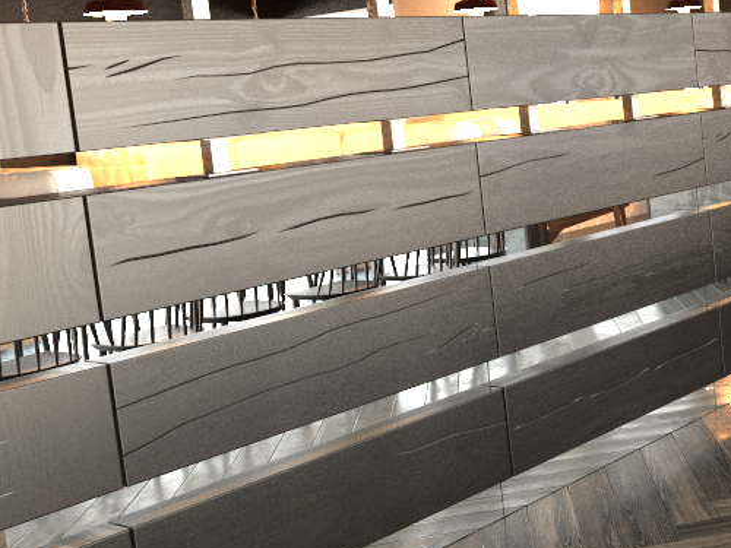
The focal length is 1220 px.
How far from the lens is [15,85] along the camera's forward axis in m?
2.93

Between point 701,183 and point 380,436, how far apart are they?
5.70 feet

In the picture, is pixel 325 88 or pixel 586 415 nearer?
pixel 325 88

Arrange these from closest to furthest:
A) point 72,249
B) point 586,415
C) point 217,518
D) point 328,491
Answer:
point 72,249 < point 217,518 < point 328,491 < point 586,415

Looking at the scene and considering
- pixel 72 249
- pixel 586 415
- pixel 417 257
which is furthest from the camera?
pixel 586 415

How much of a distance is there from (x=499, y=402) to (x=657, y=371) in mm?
817

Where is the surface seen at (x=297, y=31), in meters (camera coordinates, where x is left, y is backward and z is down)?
(0.17, -3.37, -0.64)

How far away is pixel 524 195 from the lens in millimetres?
3931

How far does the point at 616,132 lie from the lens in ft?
13.8

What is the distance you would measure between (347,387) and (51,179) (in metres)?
0.90

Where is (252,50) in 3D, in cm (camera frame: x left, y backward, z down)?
(27, -328, -57)

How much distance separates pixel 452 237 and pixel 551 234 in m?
0.50

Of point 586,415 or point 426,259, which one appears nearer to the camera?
point 426,259

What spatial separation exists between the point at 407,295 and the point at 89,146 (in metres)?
0.99

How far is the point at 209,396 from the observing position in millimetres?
3245

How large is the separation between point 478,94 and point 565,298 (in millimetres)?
763

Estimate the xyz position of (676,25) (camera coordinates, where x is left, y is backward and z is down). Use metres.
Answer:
(-1.12, -4.43, -0.93)

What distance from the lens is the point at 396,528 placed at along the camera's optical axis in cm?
363

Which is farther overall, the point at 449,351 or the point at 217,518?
the point at 449,351

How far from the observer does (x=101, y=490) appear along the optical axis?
308cm

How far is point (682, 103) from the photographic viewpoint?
17.8 feet

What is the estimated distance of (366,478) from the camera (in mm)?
3560

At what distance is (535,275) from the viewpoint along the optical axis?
3.98 meters
